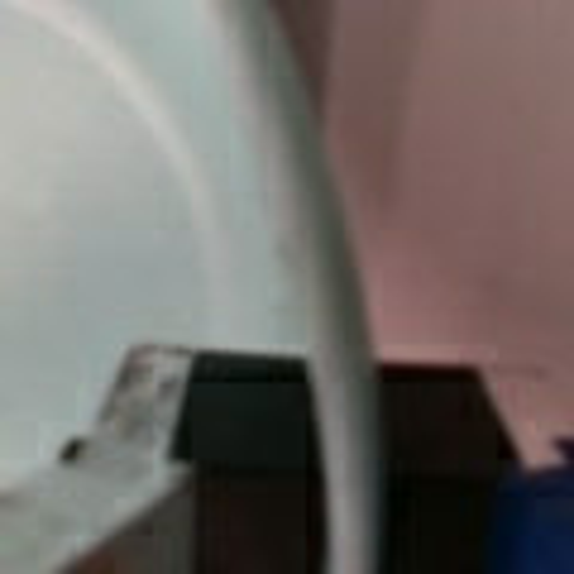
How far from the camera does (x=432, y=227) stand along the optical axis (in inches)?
6.68

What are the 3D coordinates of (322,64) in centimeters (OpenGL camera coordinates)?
(0.3, 5.8, -17.1)

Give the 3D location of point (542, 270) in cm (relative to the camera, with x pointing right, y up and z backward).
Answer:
(5.1, 0.9, -15.8)

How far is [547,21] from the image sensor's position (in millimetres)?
144

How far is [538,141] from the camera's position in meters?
0.15

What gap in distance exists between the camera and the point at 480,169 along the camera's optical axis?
6.24 inches

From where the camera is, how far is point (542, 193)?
0.15m

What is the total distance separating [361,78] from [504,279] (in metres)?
0.06

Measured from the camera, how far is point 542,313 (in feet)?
0.53

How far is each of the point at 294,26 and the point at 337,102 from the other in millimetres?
21

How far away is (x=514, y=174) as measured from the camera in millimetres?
155

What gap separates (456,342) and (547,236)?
33 millimetres

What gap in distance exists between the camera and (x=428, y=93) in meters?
0.16

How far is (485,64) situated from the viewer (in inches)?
6.01

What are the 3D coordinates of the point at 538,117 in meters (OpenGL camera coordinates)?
(0.046, 0.039, -0.149)

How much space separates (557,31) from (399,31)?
0.03 m

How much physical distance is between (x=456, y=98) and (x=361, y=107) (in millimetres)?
23

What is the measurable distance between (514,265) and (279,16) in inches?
3.16
